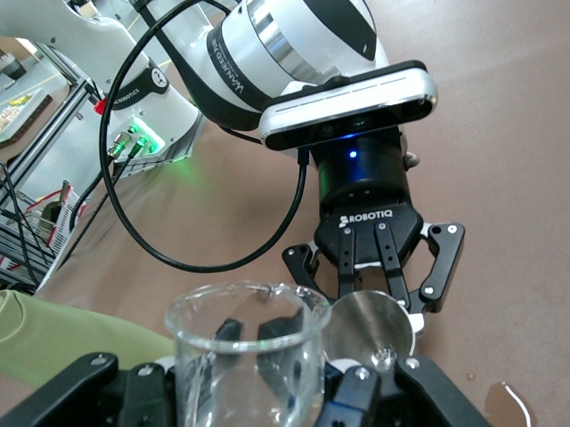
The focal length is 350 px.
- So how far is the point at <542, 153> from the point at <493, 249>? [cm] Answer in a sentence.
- The point at <542, 153> and the point at <493, 249> are 13.5 cm apart.
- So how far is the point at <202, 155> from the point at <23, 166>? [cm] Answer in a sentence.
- The point at <202, 155> and the point at <23, 166> are 92.4 cm apart.
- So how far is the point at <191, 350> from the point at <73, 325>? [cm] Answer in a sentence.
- The point at <191, 350> and the point at <73, 325> are 17.7 cm apart.
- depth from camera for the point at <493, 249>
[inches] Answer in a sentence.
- The depth of the point at <493, 249> is 13.5 in.
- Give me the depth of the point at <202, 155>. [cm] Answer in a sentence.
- The point at <202, 155> sits 67.1 cm from the camera.
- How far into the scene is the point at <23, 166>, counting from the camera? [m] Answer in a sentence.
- The point at <23, 166> lies at roughly 1.196 m from the camera.
